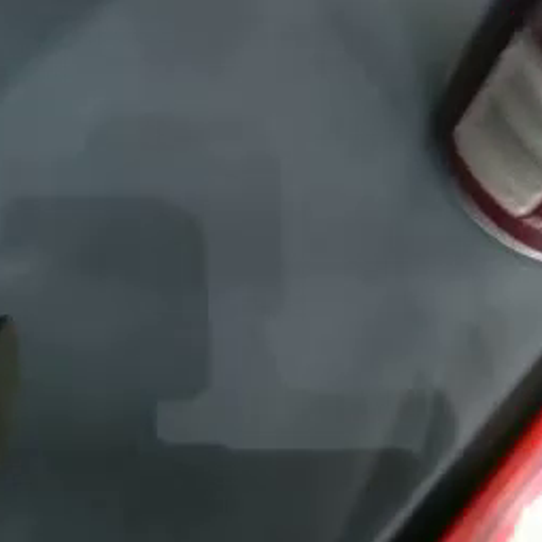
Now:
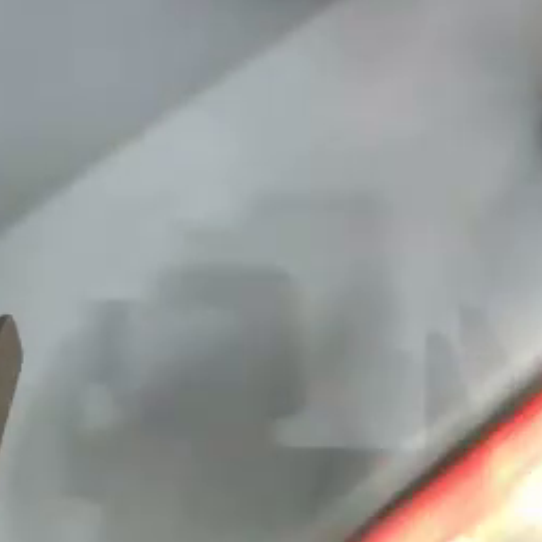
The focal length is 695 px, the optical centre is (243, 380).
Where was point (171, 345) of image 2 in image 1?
out of view
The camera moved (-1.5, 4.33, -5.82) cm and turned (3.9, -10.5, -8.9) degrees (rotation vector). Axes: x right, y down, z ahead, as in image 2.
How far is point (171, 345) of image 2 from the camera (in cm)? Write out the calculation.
Same point in image 1: out of view, so can't triangulate
Depth ~ 20.5 cm
